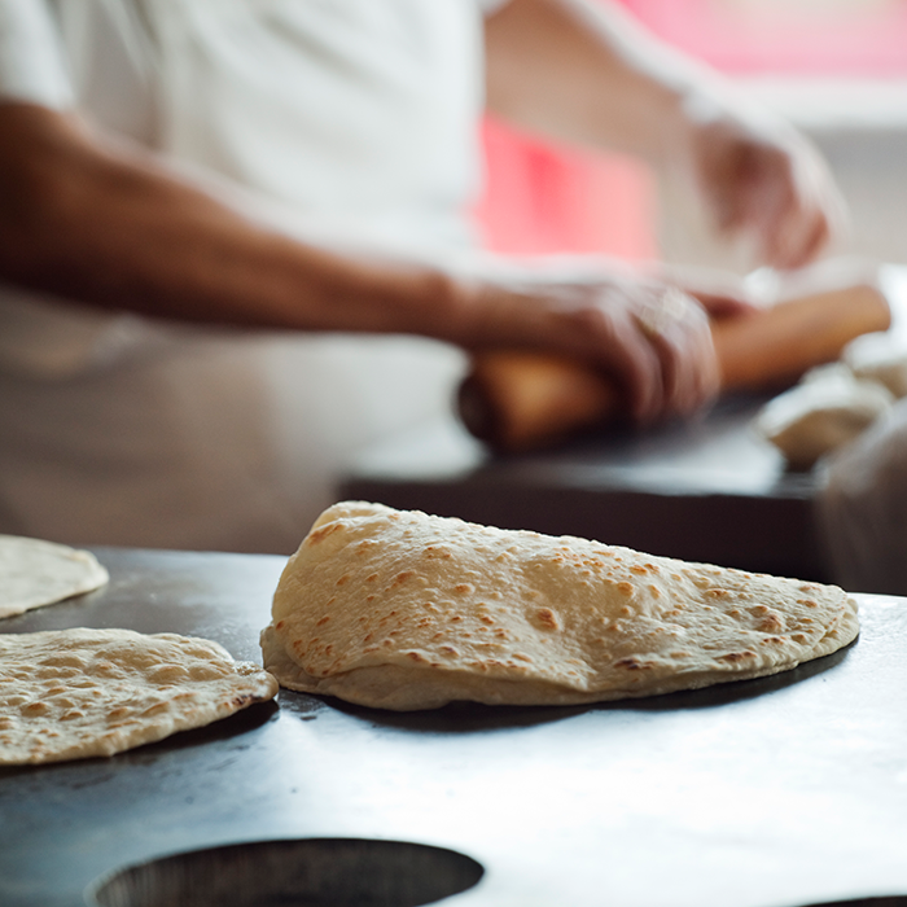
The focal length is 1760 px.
1. how long is the flat tortilla @ column 526, row 616
A: 68 mm
B: 36 mm
C: 241 mm
D: 128 mm
C
2. Which sits further from the lens, the wooden rolling pin or the flat tortilla @ column 526, row 616?
A: the flat tortilla
B: the wooden rolling pin
B
